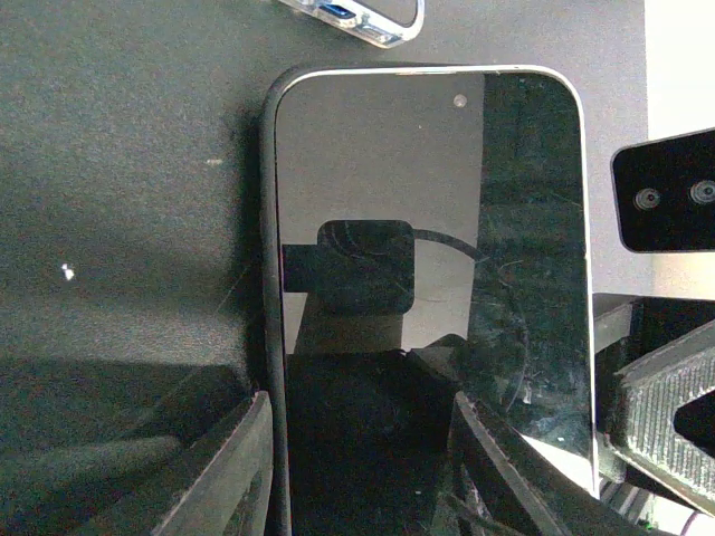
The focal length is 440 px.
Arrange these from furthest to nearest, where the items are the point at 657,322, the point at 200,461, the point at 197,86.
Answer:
the point at 657,322, the point at 197,86, the point at 200,461

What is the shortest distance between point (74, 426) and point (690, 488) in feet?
0.419

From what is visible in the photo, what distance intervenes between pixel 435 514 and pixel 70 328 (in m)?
0.090

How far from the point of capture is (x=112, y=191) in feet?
0.256

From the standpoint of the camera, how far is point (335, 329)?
0.326ft

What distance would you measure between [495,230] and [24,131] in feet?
0.317

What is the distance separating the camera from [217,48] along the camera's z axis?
3.75 inches

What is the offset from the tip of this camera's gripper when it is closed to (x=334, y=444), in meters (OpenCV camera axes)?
(-0.006, 0.007, 0.005)

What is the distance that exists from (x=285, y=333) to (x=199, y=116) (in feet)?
0.162

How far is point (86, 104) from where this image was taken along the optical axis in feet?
0.247

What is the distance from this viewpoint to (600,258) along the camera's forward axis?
0.360 meters

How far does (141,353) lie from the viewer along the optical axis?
81 millimetres

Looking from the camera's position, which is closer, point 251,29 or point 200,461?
point 200,461

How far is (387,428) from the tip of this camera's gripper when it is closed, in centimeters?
1.2

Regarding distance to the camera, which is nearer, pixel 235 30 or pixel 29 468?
pixel 29 468

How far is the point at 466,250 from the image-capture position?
0.354 feet

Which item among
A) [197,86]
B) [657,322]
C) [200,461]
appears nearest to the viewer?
[200,461]

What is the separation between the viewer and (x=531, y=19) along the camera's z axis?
0.251 metres

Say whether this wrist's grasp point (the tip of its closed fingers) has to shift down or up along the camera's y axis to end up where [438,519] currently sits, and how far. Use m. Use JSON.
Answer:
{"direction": "down", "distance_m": 0.027}

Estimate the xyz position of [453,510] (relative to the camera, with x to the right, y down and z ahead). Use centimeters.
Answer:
(2.3, 5.8, 10.6)

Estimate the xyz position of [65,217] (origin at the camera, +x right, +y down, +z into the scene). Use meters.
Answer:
(-0.049, -0.009, 0.072)

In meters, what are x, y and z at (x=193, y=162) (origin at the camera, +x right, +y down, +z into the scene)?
(-0.034, -0.023, 0.090)

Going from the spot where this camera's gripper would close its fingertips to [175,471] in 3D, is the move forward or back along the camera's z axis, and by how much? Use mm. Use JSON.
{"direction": "back", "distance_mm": 34}

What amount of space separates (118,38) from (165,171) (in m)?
0.025

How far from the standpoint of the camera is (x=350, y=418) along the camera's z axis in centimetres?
10.2

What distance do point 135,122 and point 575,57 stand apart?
0.341m
